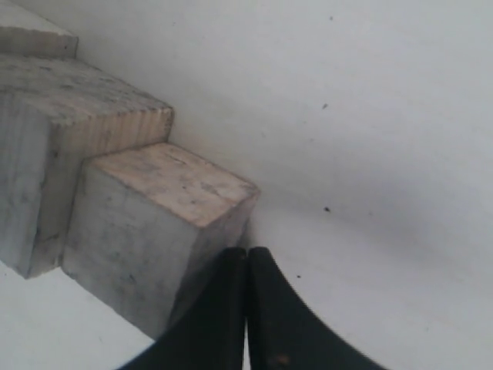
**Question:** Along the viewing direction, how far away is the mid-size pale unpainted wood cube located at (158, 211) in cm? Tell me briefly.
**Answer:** The mid-size pale unpainted wood cube located at (158, 211) sits 9.6 centimetres from the camera.

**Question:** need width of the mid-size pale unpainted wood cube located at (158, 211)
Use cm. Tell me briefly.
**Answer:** The breadth of the mid-size pale unpainted wood cube located at (158, 211) is about 4.3 centimetres.

